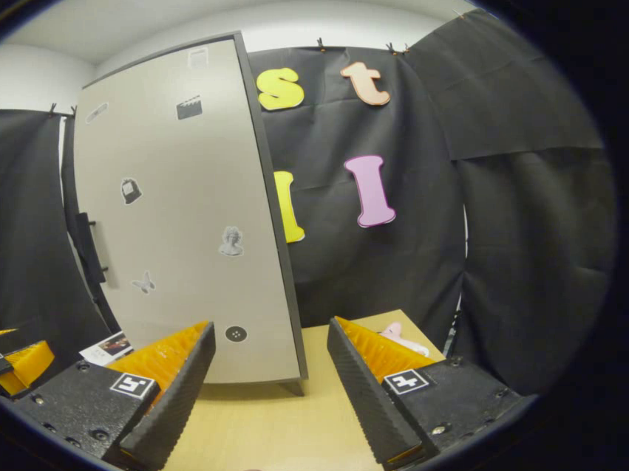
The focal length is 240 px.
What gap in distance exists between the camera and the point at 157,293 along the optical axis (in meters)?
0.354

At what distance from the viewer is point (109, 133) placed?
0.941ft

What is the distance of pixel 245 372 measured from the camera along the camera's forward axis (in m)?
0.424

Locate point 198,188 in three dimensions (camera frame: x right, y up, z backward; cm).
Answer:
(-18.4, 8.7, -34.3)

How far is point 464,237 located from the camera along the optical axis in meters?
1.003

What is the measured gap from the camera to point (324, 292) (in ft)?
3.206

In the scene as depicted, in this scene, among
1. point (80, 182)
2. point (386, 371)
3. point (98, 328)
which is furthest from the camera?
point (98, 328)

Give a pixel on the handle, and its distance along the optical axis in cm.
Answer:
(89,249), 29.2 cm

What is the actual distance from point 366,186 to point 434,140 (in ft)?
1.558

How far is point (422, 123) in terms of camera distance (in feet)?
3.167

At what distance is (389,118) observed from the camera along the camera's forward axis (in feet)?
3.192

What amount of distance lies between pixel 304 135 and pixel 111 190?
846 mm

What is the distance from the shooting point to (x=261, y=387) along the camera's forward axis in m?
0.556

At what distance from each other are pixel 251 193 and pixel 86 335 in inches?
47.10

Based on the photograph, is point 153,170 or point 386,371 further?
point 153,170

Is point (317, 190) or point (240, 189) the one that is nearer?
point (240, 189)

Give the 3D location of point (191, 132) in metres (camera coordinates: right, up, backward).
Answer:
(-0.197, 0.200, -0.326)

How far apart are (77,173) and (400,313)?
109.7cm

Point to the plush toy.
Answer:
(395, 333)
